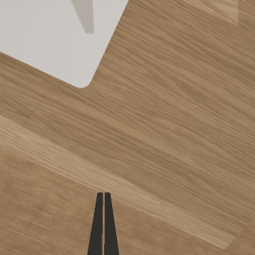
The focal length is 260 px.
Looking through the camera, the spot at (x=251, y=246) is about 1.246 m away.
Relative to the camera, the spot at (x=144, y=161) is deeper than the spot at (x=155, y=28) by 0.051 m.
The straight-line distance between the spot at (x=77, y=78) and the spot at (x=8, y=196) is 1.044 m.
